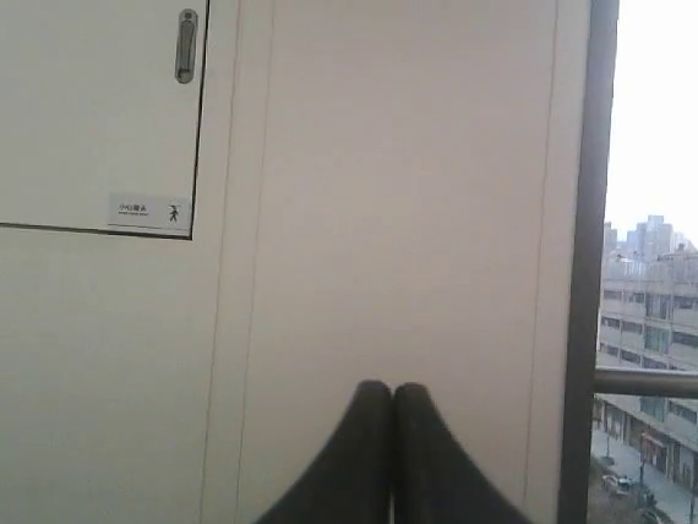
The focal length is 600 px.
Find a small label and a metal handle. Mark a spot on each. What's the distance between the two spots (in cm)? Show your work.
Small label: at (137, 213), depth ≈ 77.7 cm
Metal handle: at (189, 18), depth ≈ 77.7 cm
Difference across the image ≈ 25.7 cm
Depth difference = 77.7 - 77.7 = 0.0 cm
Distance = √(difference across the image² + depth difference²) = √(25.7² + 0.0²) = 25.7 cm
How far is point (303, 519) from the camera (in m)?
0.071
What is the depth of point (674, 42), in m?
0.839
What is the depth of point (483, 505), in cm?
7.6
